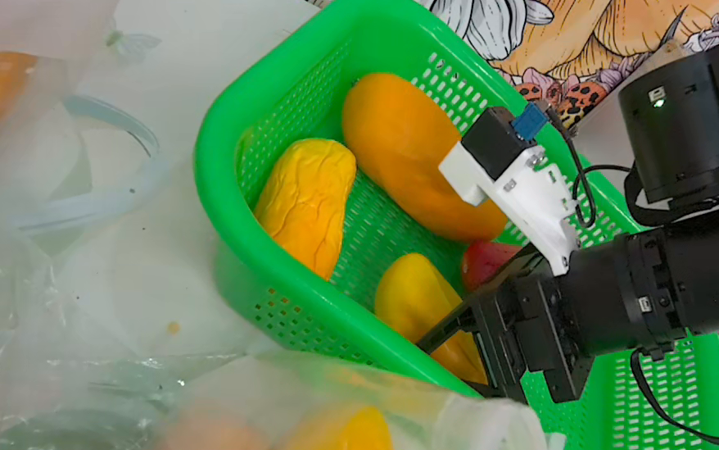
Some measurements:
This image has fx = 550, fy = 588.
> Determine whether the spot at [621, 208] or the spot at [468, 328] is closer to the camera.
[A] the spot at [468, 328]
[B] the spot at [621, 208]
[A] the spot at [468, 328]
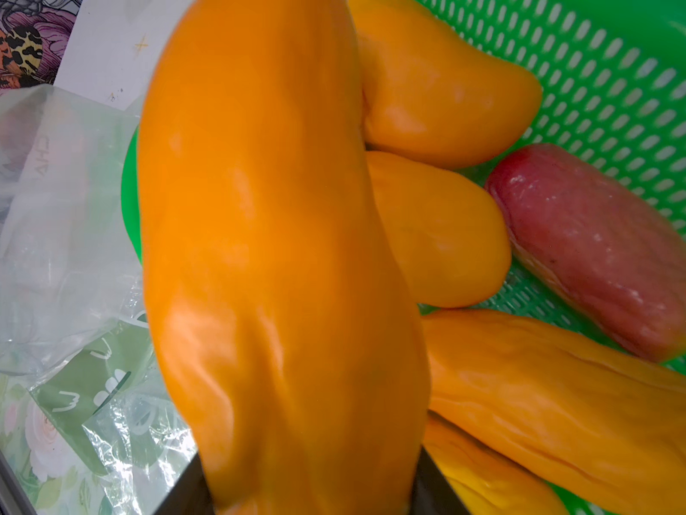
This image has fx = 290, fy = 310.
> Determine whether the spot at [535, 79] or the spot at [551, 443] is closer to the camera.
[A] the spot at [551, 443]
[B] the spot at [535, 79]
[A] the spot at [551, 443]
